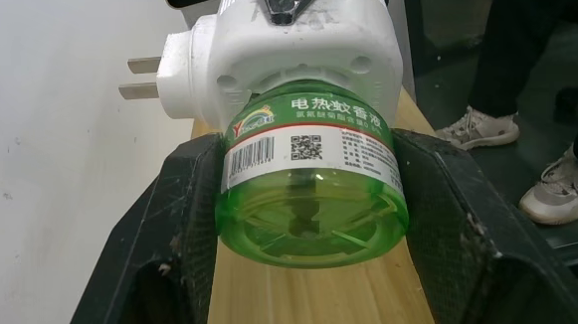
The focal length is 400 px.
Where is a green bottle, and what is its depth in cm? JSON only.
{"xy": [311, 197], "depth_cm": 7.1}
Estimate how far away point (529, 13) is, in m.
0.898
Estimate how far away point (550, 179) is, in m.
0.886
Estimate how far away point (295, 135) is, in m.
0.078
